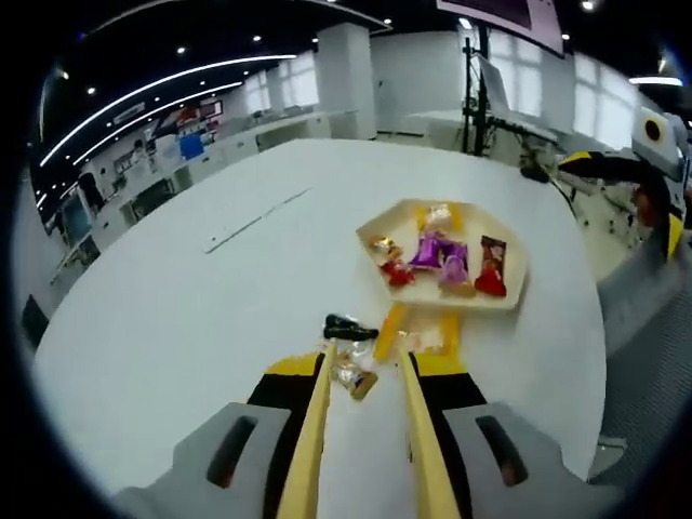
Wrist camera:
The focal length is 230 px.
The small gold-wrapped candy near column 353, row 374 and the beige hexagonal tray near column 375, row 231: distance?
186 millimeters.
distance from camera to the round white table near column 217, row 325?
216 millimeters.
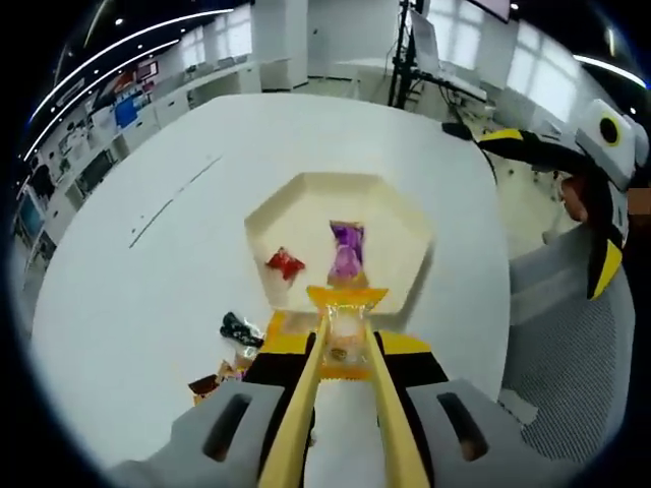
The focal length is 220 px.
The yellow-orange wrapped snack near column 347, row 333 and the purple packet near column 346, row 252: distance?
113 millimeters.
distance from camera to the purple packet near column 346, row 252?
224 millimeters.
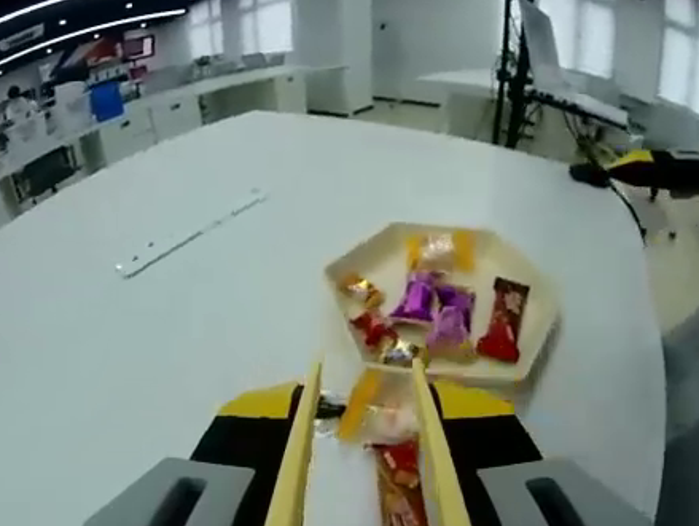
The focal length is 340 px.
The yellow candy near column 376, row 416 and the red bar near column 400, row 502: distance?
62 millimeters.
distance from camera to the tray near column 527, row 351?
236 millimeters.
